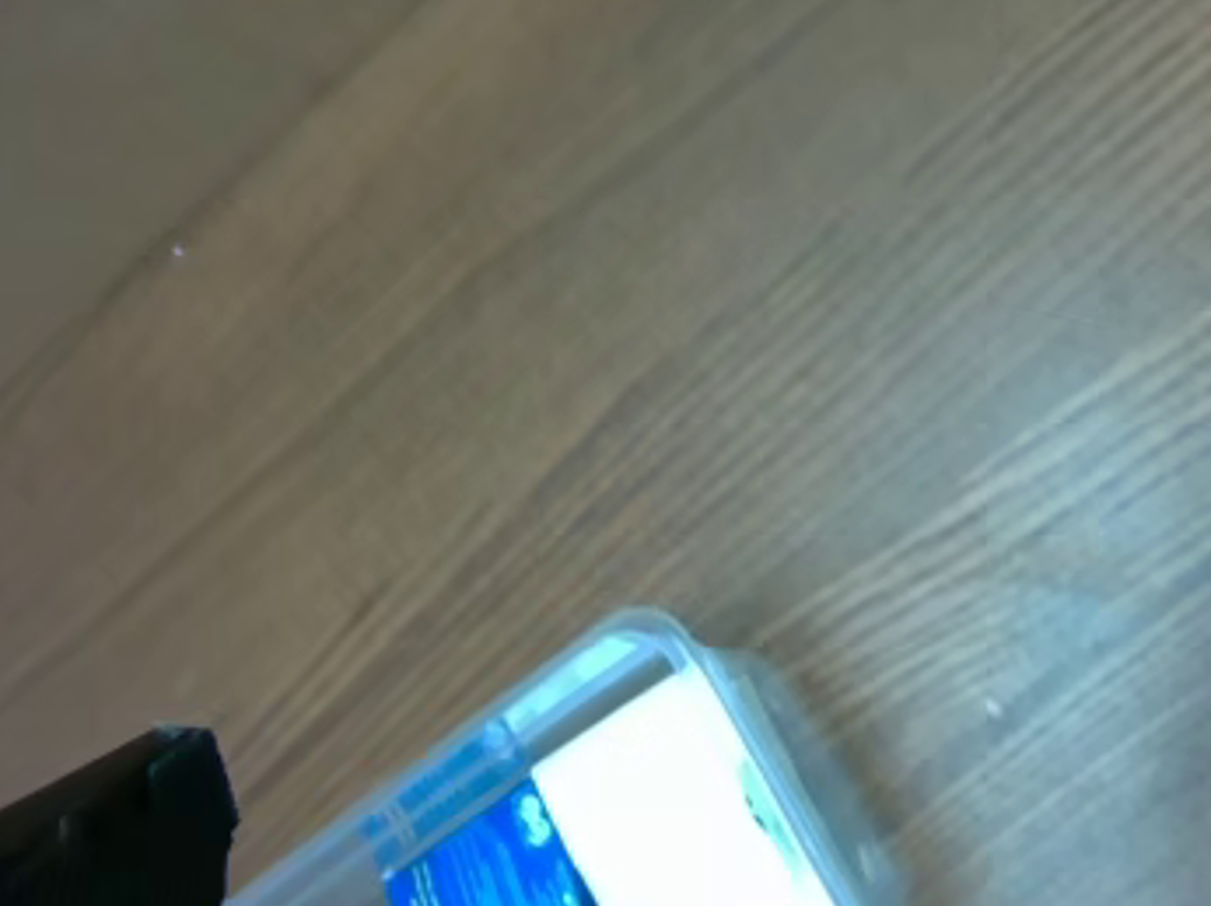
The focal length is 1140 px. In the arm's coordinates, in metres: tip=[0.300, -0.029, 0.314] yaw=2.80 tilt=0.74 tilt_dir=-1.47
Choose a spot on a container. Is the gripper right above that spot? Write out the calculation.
Container: at (642, 708)
Where the gripper would land: (1103, 680)
Error right in the picture ~ -0.154 m
Error up in the picture ~ -0.011 m
Picture right, in the arm's axes = (cos(yaw), sin(yaw)) = (cos(2.80), sin(2.80)) = (-0.942, 0.335)
Picture up, in the arm's axes = (-sin(yaw), cos(yaw)) = (-0.335, -0.942)
Move = error right * picture right + error up * picture up = -0.154 * (-0.942, 0.335) + (-0.011) * (-0.335, -0.942) = (0.149, -0.041) m
Goal = tip + move = (0.300, -0.029) + (0.149, -0.041) = (0.449, -0.070) m
Distance to move = sqrt(0.149**2 + (-0.041)**2) = 0.155 m
Lined up (within 0.02 m)? 0.155 >= 0.02, so no
